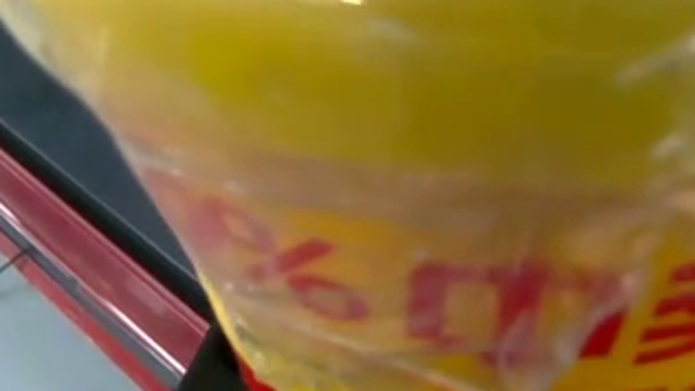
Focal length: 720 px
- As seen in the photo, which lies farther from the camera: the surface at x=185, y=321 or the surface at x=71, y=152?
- Looks like the surface at x=71, y=152.
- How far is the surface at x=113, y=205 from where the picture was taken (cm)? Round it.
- About 34 centimeters from the camera.
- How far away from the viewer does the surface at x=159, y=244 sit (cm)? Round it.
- About 32 centimeters from the camera.
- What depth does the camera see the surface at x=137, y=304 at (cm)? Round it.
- Roughly 33 centimeters.
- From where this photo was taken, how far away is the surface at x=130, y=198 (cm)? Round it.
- About 34 centimeters from the camera.
